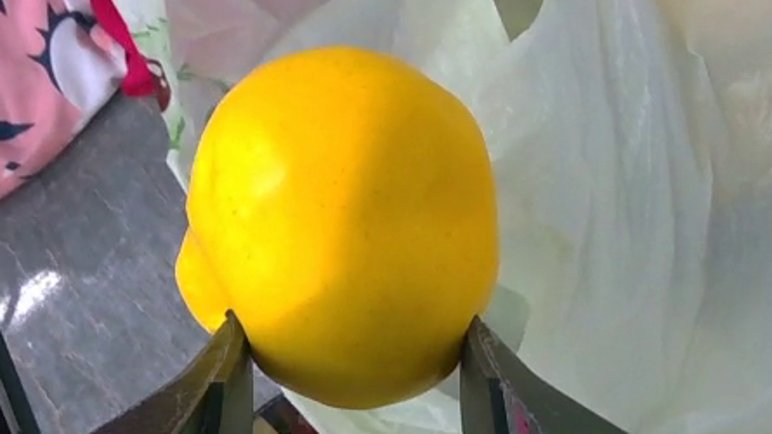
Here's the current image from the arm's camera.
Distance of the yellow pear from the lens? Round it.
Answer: The camera is 12 centimetres from the yellow pear.
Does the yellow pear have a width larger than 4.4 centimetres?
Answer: yes
